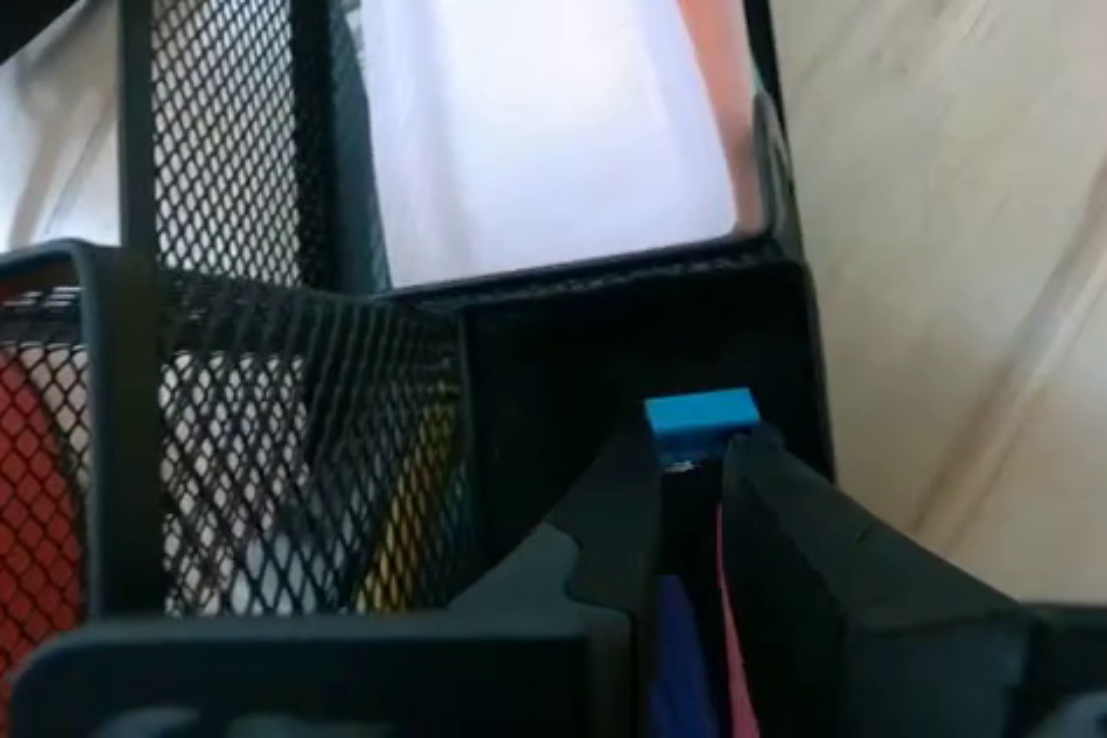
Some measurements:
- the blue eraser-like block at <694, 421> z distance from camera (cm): 10
